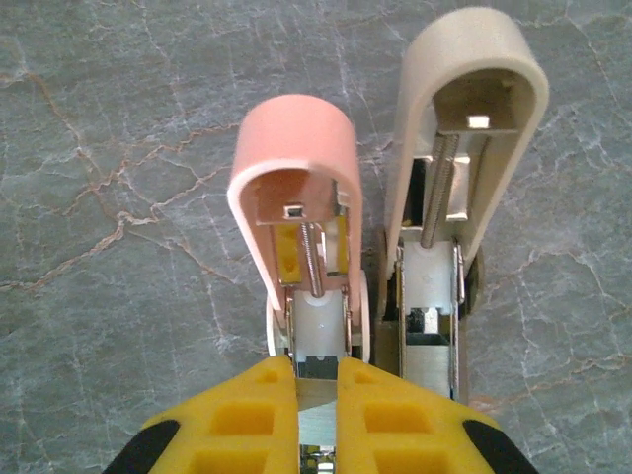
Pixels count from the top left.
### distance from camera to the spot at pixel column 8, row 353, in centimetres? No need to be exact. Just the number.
13

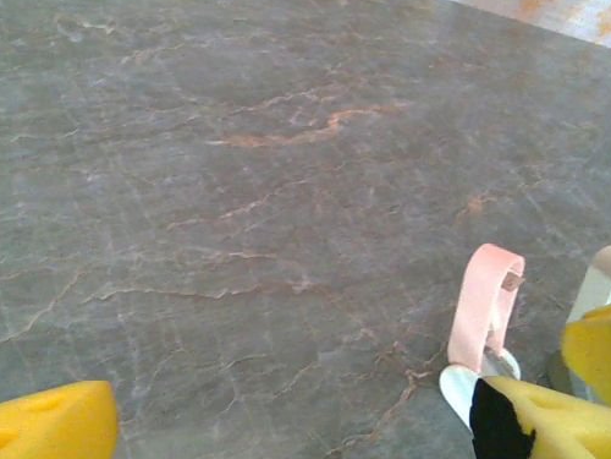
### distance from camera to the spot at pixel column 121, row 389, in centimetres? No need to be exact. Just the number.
18

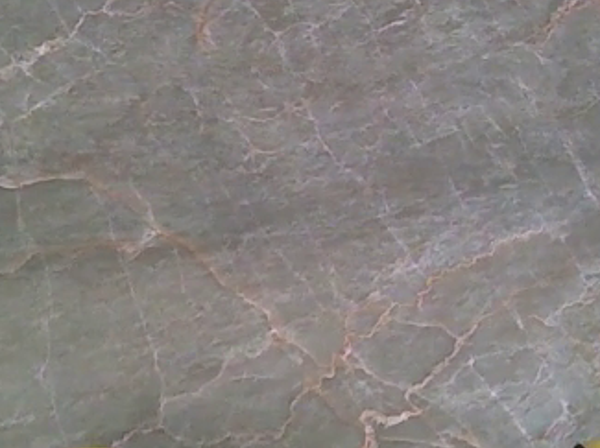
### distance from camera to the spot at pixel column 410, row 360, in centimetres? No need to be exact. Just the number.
17

